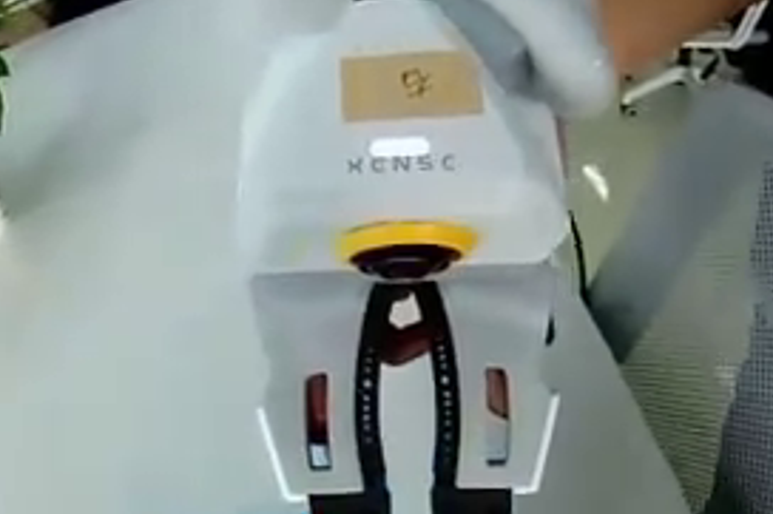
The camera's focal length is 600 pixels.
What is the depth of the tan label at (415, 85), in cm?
10.7
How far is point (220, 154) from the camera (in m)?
0.57
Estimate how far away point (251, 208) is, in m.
0.11
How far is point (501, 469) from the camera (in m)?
0.16
